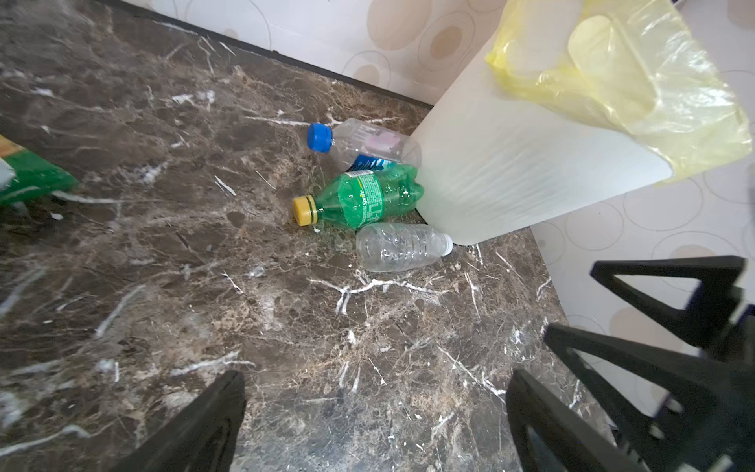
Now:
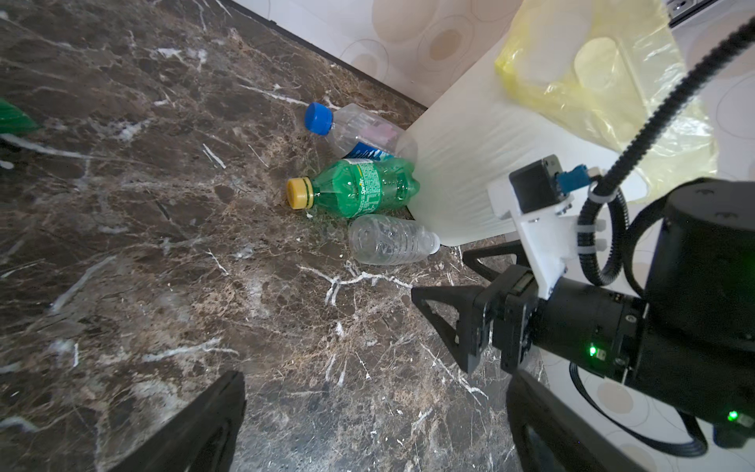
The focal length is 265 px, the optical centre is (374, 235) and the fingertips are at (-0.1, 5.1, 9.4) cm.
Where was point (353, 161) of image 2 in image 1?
[353, 173]
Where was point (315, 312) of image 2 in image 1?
[327, 322]
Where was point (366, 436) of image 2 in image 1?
[383, 440]
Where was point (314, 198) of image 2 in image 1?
[318, 214]
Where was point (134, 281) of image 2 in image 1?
[161, 305]
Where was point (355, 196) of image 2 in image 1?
[357, 207]
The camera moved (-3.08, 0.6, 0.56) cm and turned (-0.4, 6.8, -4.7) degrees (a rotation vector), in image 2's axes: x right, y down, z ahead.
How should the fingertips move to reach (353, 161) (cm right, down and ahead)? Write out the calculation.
Same point in image 1: (353, 173)
Lens distortion: small
Without the rotation = (353, 173) rotated by (0.4, -6.8, 4.7) degrees = (326, 167)
Parallax in x = 326 - 353 = -27 px
Pixels from centre = 326 - 374 = -48 px
Depth = (focal length * move right - pixels from centre * move ahead) / parallax = (265 * (-3.08) - (-48) * 0.56) / (-27) = (-816.2 - (-26.88)) / (-27) = -789.32 / (-27) = 29.2 cm
Right of the camera: about -2.4 cm
Down from the camera: about -7.7 cm
From the fingertips = (right, down, depth) - fingertips = (-2.4, -7.7, 29.2) - (-0.1, 5.1, 9.4) = (-2.3, -12.8, 19.8) cm
If I closed now, would that point be between the fingertips? no
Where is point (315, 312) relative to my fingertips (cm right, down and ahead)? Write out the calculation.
Same point in image 1: (327, 322)
Lens distortion: small
Without the rotation = (327, 322) rotated by (0.4, -6.8, 4.7) degrees = (287, 317)
Parallax in x = 287 - 315 = -28 px
Pixels from centre = 287 - 374 = -87 px
Depth = (focal length * move right - pixels from centre * move ahead) / parallax = (265 * (-3.08) - (-87) * 0.56) / (-28) = (-816.2 - (-48.72)) / (-28) = -767.48 / (-28) = 27.4 cm
Right of the camera: about -6.1 cm
Down from the camera: about 7.4 cm
From the fingertips = (right, down, depth) - fingertips = (-6.1, 7.4, 27.4) - (-0.1, 5.1, 9.4) = (-6.0, 2.3, 18.0) cm
If I closed now, would that point be between the fingertips? no
